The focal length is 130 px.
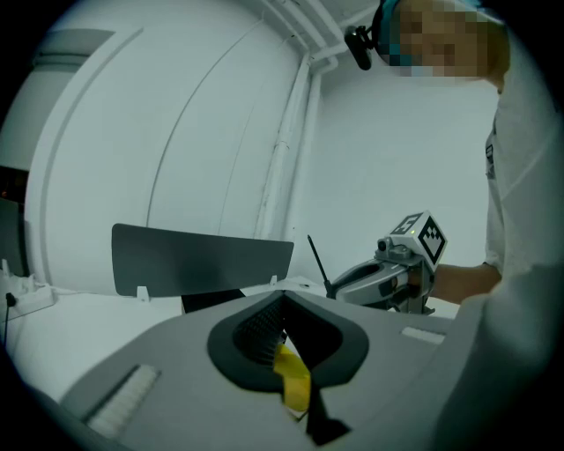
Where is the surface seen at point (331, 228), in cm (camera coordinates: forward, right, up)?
(84.8, 32.6, -2.7)

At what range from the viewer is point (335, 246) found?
0.817m

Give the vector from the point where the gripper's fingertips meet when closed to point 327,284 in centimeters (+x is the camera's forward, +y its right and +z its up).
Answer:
(6.5, 5.6, -3.3)

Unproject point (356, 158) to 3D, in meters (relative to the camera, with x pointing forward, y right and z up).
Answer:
(0.796, 0.512, 0.461)

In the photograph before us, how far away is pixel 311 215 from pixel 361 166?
48.5cm

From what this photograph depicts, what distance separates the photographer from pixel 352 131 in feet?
2.732

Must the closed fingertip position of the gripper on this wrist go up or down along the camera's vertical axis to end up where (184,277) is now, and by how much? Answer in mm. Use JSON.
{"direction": "down", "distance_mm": 134}

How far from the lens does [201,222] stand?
20.43 inches

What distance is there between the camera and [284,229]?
83.9 cm

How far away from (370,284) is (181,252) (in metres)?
0.499

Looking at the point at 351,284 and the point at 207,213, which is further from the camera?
the point at 207,213

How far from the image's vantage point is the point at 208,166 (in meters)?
0.503

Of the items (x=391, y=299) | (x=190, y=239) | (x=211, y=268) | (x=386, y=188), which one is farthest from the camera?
(x=386, y=188)

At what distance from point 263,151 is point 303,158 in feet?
0.990

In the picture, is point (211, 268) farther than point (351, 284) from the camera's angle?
Yes

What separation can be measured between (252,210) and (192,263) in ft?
1.307

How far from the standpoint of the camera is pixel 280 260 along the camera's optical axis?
71.7cm

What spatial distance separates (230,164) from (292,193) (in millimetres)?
419

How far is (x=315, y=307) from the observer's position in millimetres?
70

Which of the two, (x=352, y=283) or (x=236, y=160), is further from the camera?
(x=236, y=160)

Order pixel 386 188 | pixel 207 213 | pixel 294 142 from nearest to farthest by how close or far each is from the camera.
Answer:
pixel 207 213 < pixel 386 188 < pixel 294 142

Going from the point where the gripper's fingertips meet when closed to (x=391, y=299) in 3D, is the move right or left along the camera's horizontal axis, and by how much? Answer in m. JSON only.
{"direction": "right", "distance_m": 0.151}

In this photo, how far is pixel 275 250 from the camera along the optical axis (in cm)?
67.7

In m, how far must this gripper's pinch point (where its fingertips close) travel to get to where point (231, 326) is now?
0.069

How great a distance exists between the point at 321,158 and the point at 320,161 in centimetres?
3.3

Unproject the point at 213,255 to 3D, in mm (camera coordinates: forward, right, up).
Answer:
(454, -255, -117)

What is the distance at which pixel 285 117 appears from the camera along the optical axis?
706mm
